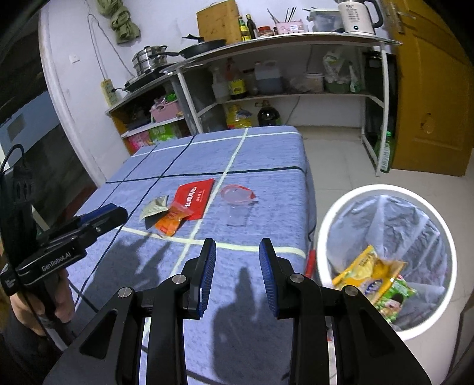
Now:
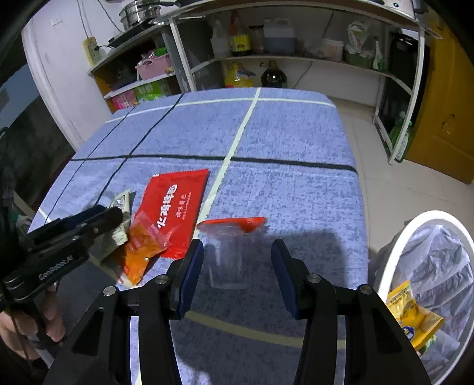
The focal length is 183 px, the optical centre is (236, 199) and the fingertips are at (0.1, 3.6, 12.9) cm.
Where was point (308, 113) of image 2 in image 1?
[276, 141]
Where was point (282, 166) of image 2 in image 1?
[255, 172]
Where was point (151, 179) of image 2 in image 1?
[179, 187]
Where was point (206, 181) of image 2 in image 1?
[213, 184]
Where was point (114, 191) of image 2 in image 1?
[153, 196]
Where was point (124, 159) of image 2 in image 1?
[157, 178]
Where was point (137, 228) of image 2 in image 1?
[172, 208]
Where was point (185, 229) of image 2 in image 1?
[202, 206]
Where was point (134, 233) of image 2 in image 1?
[171, 210]
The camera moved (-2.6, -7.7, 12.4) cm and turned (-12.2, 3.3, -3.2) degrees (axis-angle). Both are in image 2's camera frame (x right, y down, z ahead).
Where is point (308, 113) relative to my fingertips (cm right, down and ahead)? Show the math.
Match in image 1: (276, 141)
Lens distortion: too large to triangulate
Depth ≈ 22.7 cm
Right of the camera ≈ 10.4 cm
Down from the camera ≈ -12.2 cm
Offset = (right, down, depth) - fingertips = (10.4, -12.2, 22.7) - (0.1, 3.6, 12.9) = (10.3, -15.8, 9.8) cm
Would the fingertips close on that exact spot? no
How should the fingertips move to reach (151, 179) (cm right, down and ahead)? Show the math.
Match in image 1: (179, 187)
Lens distortion: small
With the camera's turn undone = (179, 187) rotated by (12.2, -3.3, 3.2) degrees = (167, 142)
Parallax in y = 142 - 179 = -37 px
Pixels from centre = 142 - 199 = -57 px
Depth = (focal length · move down - pixels from centre · move ahead) / parallax = (183 · (-7.7) - (-57) · 12.4) / (-37) = (-1409.1 - (-706.8)) / (-37) = -702.3 / (-37) = 19.0 cm
Right of the camera ≈ -9.5 cm
Down from the camera ≈ -2.2 cm
Offset = (right, down, depth) - fingertips = (-9.5, -2.2, 19.0) - (0.1, 3.6, 12.9) = (-9.6, -5.8, 6.1) cm
Would the fingertips close on that exact spot? no
